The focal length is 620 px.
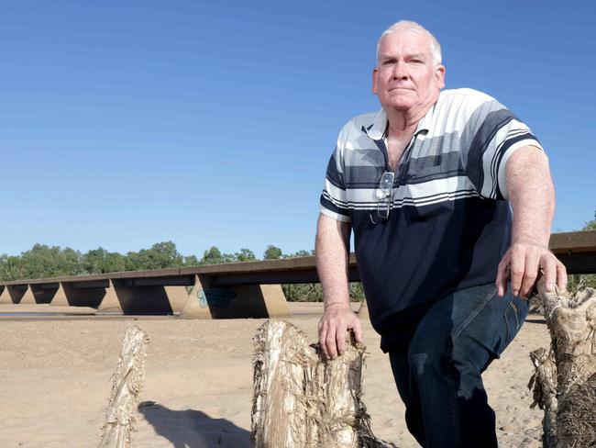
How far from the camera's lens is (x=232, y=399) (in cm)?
754

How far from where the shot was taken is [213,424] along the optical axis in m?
6.15

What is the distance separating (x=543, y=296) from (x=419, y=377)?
0.73m

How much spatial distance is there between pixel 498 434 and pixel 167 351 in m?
8.08

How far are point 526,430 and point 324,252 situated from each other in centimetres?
353

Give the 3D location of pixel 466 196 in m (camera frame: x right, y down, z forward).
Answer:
(0.76, -0.13, 2.78)

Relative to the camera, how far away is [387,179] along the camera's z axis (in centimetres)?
302

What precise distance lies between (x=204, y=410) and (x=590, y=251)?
42.0 feet

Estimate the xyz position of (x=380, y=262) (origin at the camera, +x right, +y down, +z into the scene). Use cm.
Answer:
(40, 18, 295)

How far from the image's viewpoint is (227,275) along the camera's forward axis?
30234 millimetres

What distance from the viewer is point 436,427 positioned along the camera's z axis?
2590 millimetres

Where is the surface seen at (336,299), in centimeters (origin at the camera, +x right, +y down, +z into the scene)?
(20, 39, 317)

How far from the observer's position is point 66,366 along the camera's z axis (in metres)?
10.6

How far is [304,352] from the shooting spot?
323 cm

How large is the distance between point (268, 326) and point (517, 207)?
1516 millimetres

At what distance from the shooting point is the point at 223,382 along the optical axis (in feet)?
29.2

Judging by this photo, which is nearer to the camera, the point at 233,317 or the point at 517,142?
the point at 517,142

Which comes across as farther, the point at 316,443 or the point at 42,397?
the point at 42,397

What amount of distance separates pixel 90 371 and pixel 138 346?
20.9 feet

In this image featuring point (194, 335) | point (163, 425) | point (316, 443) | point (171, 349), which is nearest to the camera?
point (316, 443)

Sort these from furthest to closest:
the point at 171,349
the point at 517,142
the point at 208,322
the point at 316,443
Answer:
the point at 208,322
the point at 171,349
the point at 316,443
the point at 517,142

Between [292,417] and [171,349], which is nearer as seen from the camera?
[292,417]

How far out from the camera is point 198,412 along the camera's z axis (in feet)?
22.4
